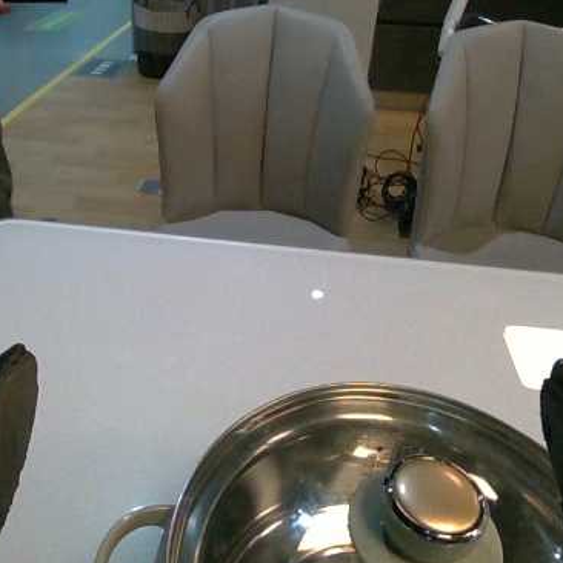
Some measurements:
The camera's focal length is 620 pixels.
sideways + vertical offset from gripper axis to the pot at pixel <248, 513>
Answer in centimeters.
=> 0.2 cm right, 24.9 cm down.
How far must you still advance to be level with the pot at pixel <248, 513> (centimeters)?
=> Approximately 15.6 cm.
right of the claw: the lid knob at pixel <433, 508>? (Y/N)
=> Y.
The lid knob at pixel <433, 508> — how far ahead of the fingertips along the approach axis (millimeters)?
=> Approximately 95 mm.
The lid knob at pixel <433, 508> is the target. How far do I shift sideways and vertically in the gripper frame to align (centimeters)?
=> 7.9 cm right, 16.3 cm down.
